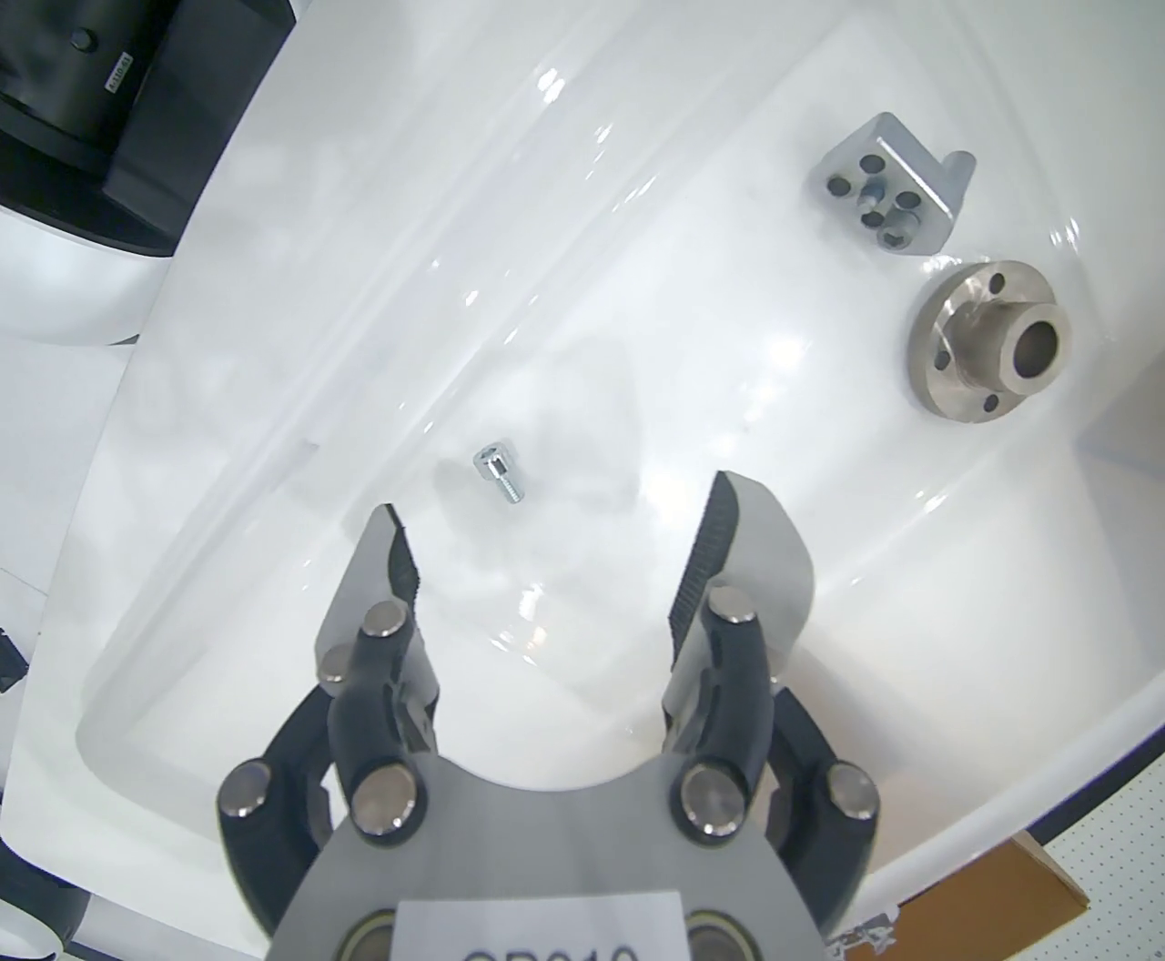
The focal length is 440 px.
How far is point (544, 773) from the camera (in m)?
0.229
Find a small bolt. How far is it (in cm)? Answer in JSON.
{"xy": [501, 472], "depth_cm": 16.0}
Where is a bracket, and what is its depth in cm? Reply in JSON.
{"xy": [887, 195], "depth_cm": 11.6}
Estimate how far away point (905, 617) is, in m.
0.204
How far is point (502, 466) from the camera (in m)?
0.159
